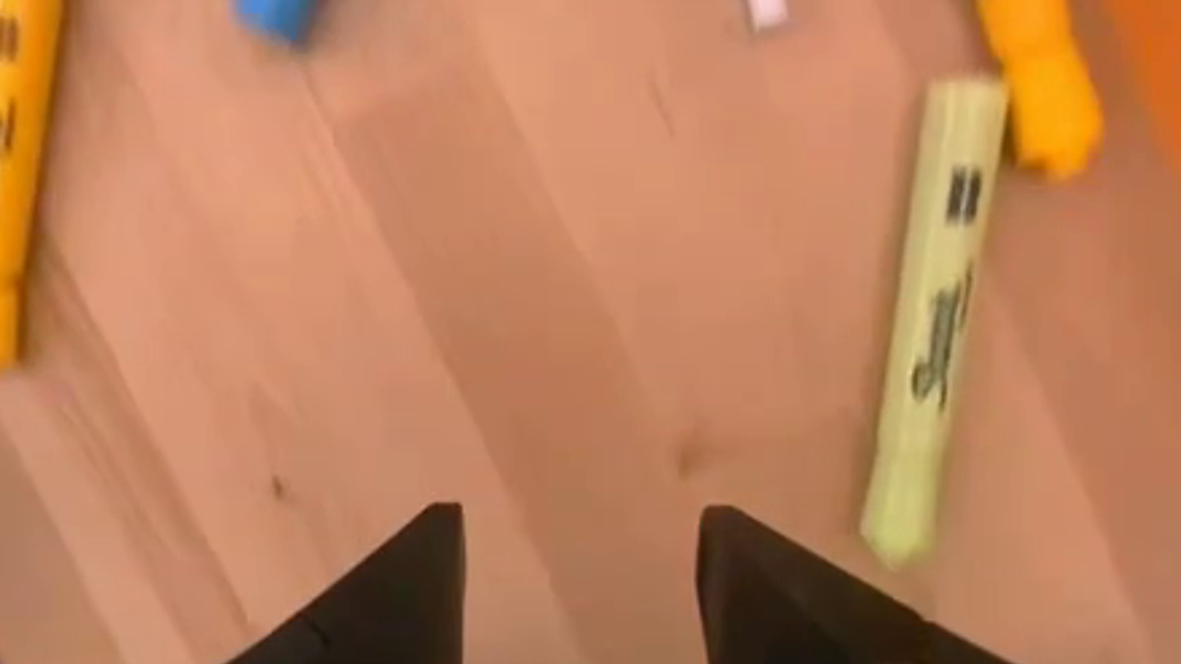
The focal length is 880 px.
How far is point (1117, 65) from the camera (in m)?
0.21
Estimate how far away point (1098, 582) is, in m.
0.23
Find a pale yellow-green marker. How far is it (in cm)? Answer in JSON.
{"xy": [932, 318], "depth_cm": 21.6}
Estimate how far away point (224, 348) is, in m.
0.26
